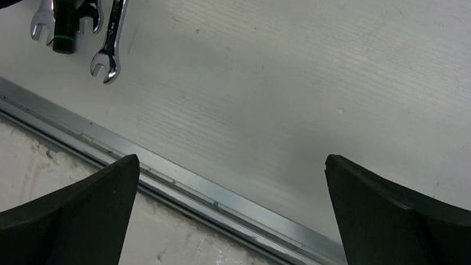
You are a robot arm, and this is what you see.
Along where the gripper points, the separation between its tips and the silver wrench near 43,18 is 8 in.
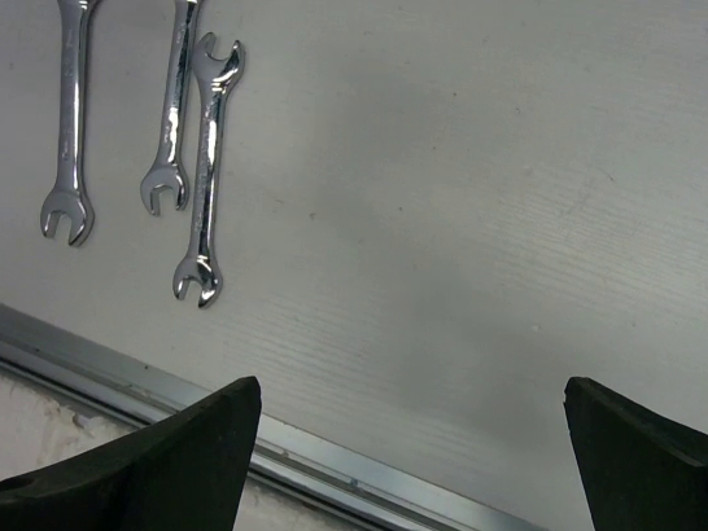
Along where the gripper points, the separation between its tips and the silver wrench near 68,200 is 7 in.
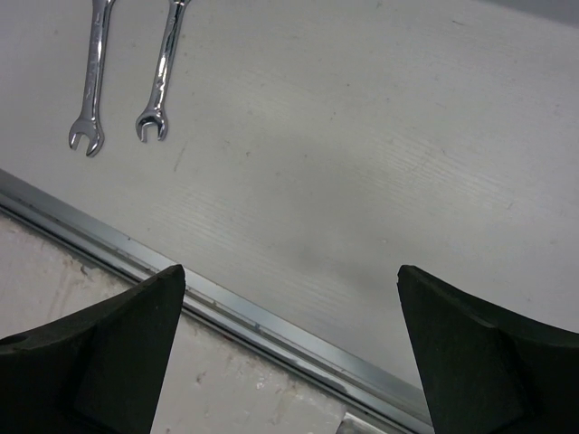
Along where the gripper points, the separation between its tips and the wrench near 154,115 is 8 in.
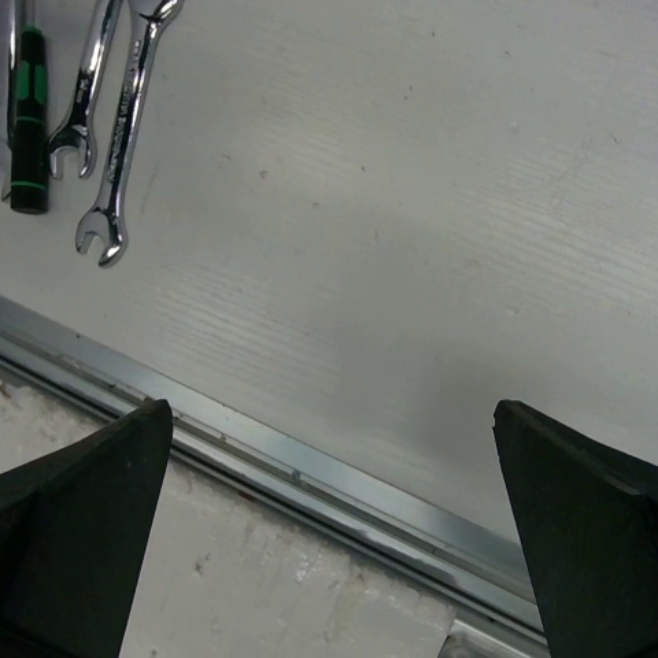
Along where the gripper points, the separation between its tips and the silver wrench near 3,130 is 8 in.
